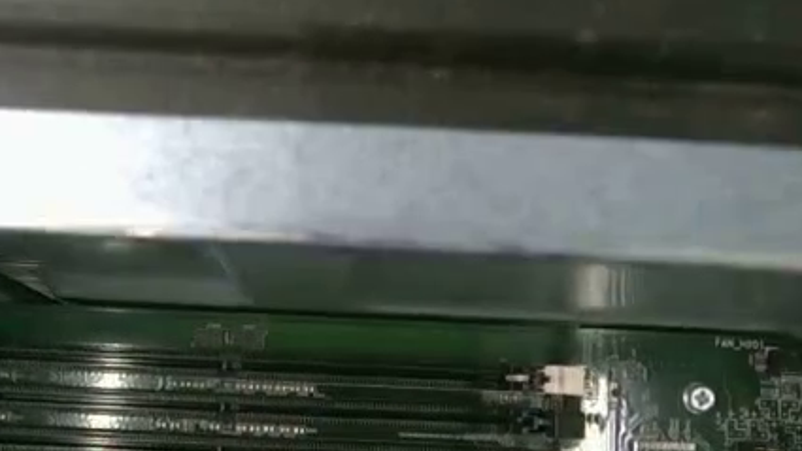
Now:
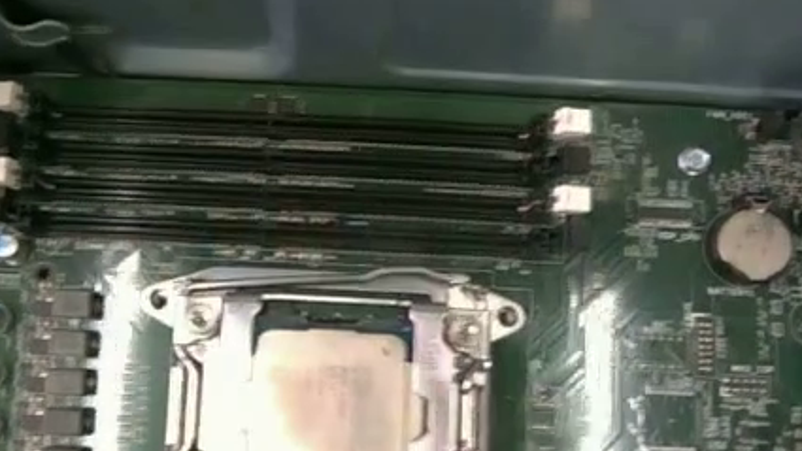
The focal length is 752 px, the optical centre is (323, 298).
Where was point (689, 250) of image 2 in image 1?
out of view
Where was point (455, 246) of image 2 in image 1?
out of view
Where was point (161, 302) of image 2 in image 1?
out of view
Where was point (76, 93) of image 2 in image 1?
[8, 325]
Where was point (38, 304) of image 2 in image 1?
out of view
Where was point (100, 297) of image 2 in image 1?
out of view
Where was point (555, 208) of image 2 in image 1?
out of view
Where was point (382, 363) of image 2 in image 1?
out of view
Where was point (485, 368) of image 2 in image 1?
out of view
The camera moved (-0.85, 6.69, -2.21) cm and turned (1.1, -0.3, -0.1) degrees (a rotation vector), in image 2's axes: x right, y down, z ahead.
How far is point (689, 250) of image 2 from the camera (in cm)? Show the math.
In image 1: out of view, so can't triangulate
Depth: about 20.6 cm
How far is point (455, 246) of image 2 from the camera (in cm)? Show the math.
In image 1: out of view, so can't triangulate
Depth: about 20.3 cm
